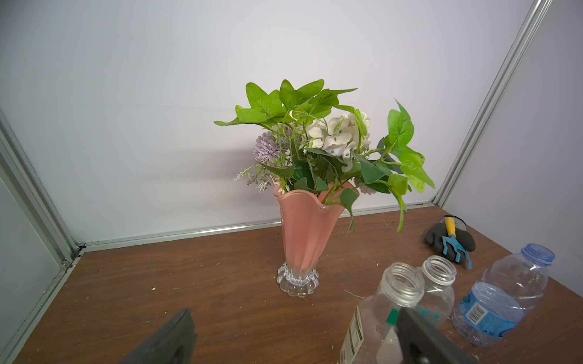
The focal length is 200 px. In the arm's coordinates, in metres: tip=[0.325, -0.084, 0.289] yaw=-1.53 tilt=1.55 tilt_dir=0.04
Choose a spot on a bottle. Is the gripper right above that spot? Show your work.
Bottle: at (505, 294)
Going straight down, the gripper lands: below the picture
Offset right in the picture ≈ 0.343 m
Offset up in the picture ≈ 0.152 m
Picture right, in the arm's axes = (cos(yaw), sin(yaw)) = (cos(-1.53), sin(-1.53)) = (0.041, -0.999)
Picture up, in the arm's axes = (-sin(yaw), cos(yaw)) = (0.999, 0.041)
Move = offset right · picture right + offset up · picture up = 0.343 · (0.041, -0.999) + 0.152 · (0.999, 0.041) = (0.166, -0.336) m
New position = tip + move = (0.325, -0.084) + (0.166, -0.336) = (0.491, -0.420) m
Length of the move = √(0.166² + (-0.336)²) = 0.375 m
Lined up (within 0.02 m)? 0.375 ≥ 0.02, so no
